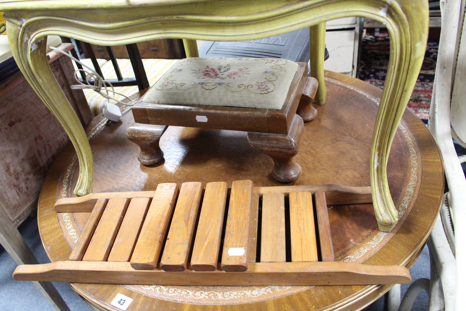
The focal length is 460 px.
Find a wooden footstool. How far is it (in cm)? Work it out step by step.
Pixel: (229, 105)
Opposite edges: (133, 106), (315, 109)
Apparent size = sqrt((315 - 133)**2 + (109 - 106)**2) = 182 px
Actual size ~ 36.9 cm
Depth = focal length * actual size / apparent size = 460 * 36.9 / 182 = 93.3 cm
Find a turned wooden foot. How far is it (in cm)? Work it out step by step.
Pixel: (281, 149)
Opposite edges: (277, 134), (290, 181)
Apparent size = sqrt((290 - 277)**2 + (181 - 134)**2) = 49 px
Actual size ~ 9.6 cm
Depth = focal length * actual size / apparent size = 460 * 9.6 / 49 = 90.1 cm
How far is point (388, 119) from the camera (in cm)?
72.4
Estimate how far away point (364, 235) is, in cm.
83.2
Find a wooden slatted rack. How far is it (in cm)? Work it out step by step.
Pixel: (211, 239)
Opposite edges: (16, 270), (404, 267)
Apparent size = sqrt((404 - 16)**2 + (270 - 267)**2) = 388 px
Actual size ~ 67.8 cm
Depth = focal length * actual size / apparent size = 460 * 67.8 / 388 = 80.4 cm
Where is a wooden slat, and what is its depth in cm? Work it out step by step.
Pixel: (217, 275)
Opposite edges: (13, 275), (410, 278)
Apparent size = sqrt((410 - 13)**2 + (278 - 275)**2) = 397 px
Actual size ~ 65.9 cm
Depth = focal length * actual size / apparent size = 460 * 65.9 / 397 = 76.4 cm
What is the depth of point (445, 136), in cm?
96.6
